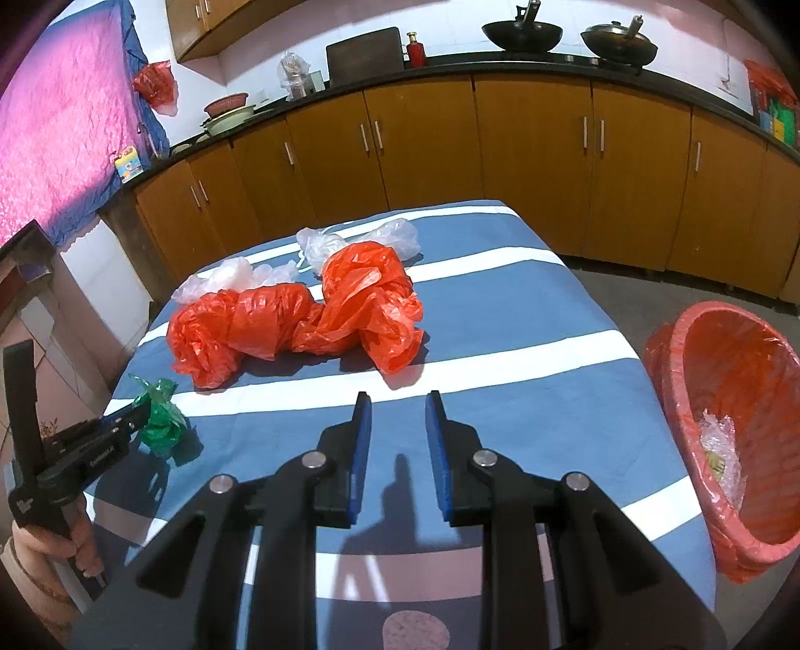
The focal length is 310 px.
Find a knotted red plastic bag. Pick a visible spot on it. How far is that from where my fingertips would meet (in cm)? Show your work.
Where the fingertips would meet: pixel (401, 411), depth ≈ 12.9 cm
Knotted red plastic bag: pixel (373, 305), depth ≈ 19.6 cm
Ahead = object depth − fingertip depth = 19.6 − 12.9 = 6.7 cm
Right of the fingertips ≈ -1.7 cm
Down from the fingertips ≈ -5.0 cm
Total distance = √(ahead² + right² + down²) = √(6.7² + (-1.7)² + (-5.0)²) = 8.5 cm
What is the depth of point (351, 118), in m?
0.93
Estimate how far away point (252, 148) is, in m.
1.14
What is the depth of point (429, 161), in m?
0.97
